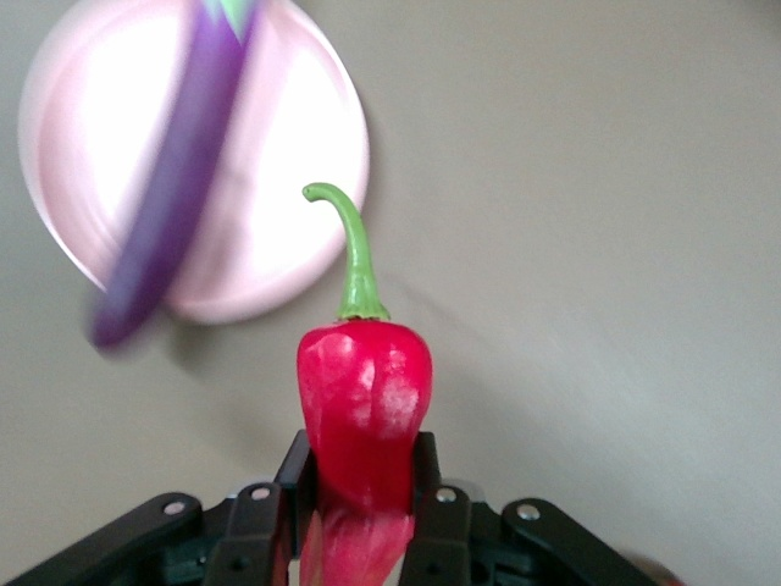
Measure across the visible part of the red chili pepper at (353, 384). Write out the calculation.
Real span ~ 4.0 cm
Opposite edges: (298, 384), (432, 384)
Apparent span = 432 - 298 = 134 px
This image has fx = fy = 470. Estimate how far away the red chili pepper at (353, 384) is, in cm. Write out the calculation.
Distance = focal length * real span / apparent span = 470 * 4.0 / 134 = 14.0 cm
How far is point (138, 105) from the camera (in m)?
0.292
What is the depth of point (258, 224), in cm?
29.1
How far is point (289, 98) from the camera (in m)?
0.289
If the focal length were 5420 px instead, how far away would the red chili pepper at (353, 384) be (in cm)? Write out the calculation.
Distance = focal length * real span / apparent span = 5420 * 4.0 / 134 = 161.8 cm
